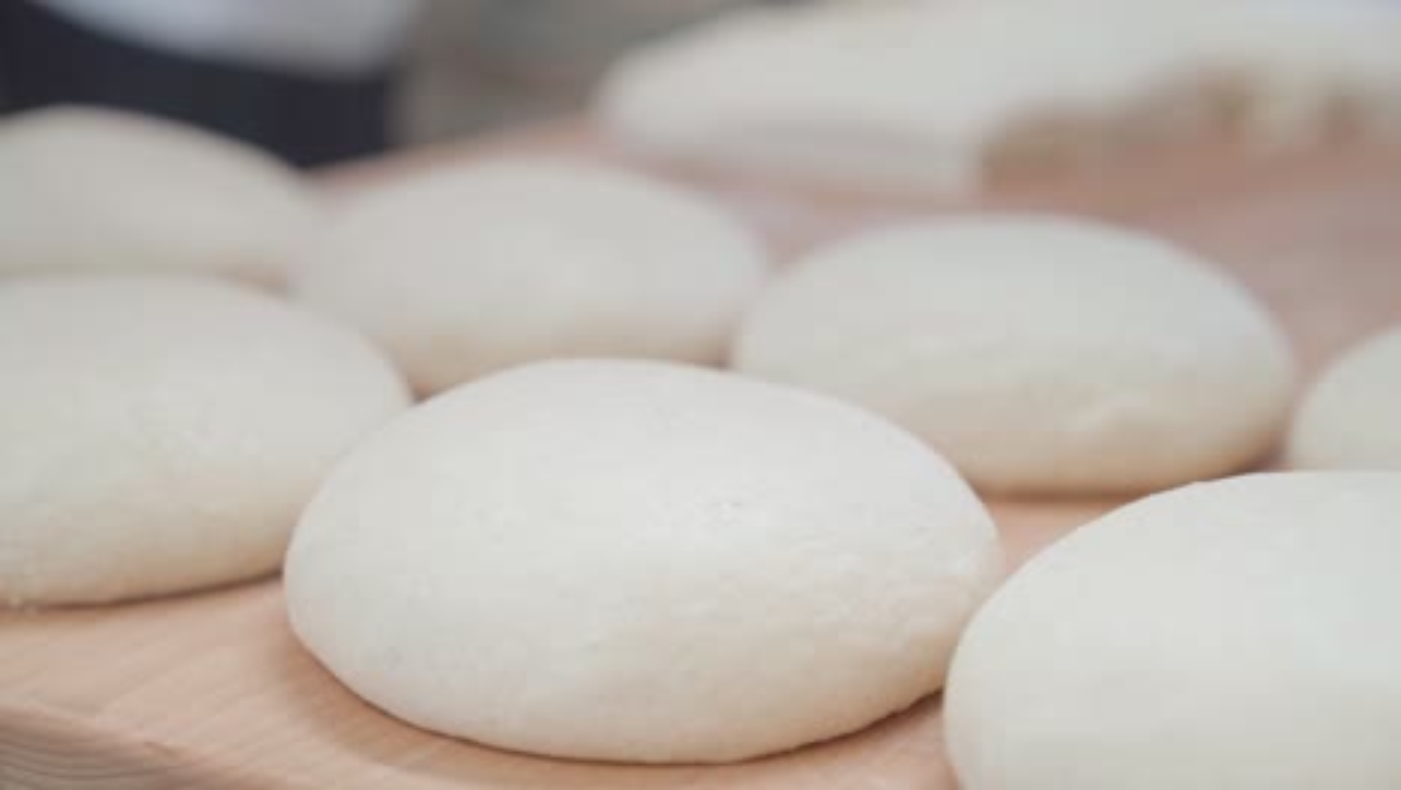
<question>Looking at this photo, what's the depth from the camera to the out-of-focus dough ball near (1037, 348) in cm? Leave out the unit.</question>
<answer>91.7</answer>
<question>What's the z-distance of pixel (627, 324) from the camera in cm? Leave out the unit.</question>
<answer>101.0</answer>
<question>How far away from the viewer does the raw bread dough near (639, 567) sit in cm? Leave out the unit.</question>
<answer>75.7</answer>
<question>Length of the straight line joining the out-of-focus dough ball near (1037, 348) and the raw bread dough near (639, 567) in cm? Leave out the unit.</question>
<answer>20.7</answer>
